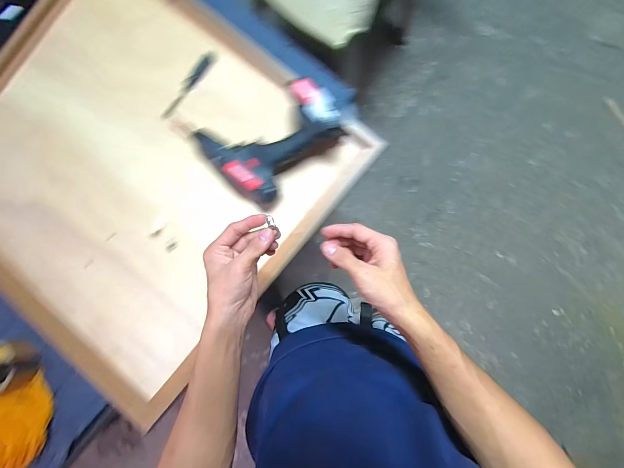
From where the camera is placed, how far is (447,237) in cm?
130.9

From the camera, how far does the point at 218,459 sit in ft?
1.04

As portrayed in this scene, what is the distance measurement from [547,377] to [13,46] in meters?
1.90

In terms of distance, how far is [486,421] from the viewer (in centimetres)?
29.5

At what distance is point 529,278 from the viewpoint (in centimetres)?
126.0

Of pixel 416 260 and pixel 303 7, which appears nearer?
pixel 303 7

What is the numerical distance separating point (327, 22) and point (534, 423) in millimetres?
1119

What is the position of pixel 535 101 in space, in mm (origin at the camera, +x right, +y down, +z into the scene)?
(922, -549, 1279)

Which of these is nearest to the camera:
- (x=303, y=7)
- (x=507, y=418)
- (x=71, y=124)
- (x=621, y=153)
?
(x=507, y=418)

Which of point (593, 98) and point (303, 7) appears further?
point (593, 98)

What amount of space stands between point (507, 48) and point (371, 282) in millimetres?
1491

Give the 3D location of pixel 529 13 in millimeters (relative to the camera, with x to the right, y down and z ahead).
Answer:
(899, -914, 1280)

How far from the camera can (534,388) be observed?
1.24m

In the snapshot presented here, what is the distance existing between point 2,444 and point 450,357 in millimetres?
792

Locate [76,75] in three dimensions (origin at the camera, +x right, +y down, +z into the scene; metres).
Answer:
(-0.470, -0.317, 0.618)

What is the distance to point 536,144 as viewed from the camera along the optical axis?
49.72 inches

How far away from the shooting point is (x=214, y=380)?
12.97 inches

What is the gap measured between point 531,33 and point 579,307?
3.717ft

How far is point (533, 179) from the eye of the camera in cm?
126.5

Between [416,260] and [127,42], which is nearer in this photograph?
[127,42]

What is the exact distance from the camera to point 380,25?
1.25m

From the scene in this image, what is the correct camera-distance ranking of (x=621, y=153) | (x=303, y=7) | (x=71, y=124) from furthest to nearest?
1. (x=621, y=153)
2. (x=303, y=7)
3. (x=71, y=124)

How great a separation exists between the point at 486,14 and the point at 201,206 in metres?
1.47
